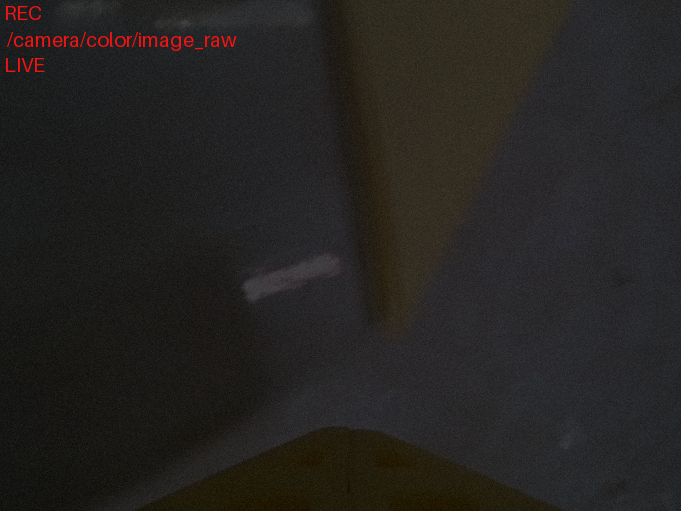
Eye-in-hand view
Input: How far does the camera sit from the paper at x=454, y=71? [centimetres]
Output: 10.0
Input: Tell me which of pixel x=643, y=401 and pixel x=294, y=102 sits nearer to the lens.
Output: pixel x=294, y=102
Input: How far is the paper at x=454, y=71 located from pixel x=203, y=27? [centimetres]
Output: 4.5
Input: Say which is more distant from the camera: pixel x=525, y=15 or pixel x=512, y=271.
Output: pixel x=512, y=271
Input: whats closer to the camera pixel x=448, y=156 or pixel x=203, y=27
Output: pixel x=203, y=27
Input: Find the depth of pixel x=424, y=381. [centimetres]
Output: 12.5
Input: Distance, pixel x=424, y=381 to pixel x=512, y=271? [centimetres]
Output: 3.0
